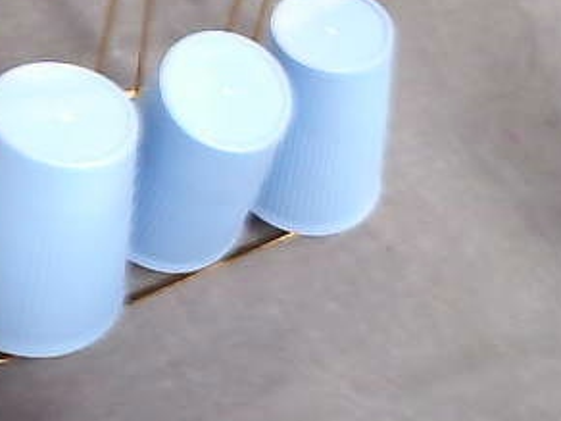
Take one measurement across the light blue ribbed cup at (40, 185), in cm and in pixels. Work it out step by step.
Real span ≈ 12.6 cm
Endpoints: (24, 354), (53, 65)
Span in the image = sqrt((53 - 24)^2 + (354 - 65)^2) = 290 px
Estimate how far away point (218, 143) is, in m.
0.354
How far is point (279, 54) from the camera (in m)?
0.392
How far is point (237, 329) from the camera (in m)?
0.471
